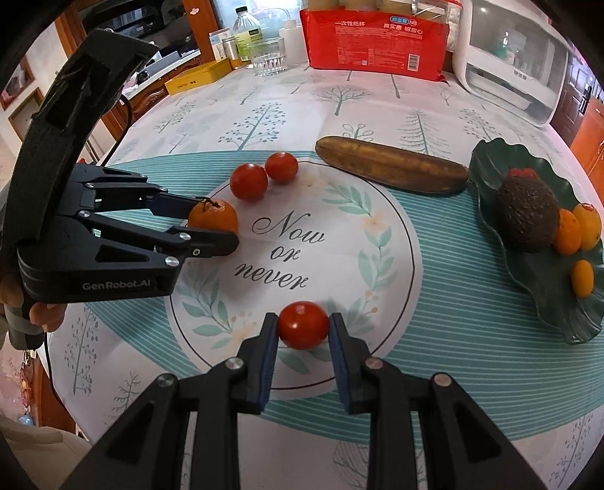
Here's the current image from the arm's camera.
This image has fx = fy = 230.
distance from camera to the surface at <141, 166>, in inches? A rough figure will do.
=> Around 11 inches
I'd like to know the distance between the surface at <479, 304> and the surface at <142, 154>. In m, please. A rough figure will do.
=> Around 0.48 metres
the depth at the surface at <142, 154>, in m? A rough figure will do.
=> Around 0.29 metres
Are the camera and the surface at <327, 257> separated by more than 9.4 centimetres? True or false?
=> True
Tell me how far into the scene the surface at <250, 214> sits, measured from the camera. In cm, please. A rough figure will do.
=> Around 19 centimetres
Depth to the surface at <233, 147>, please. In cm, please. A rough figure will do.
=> Around 24 centimetres
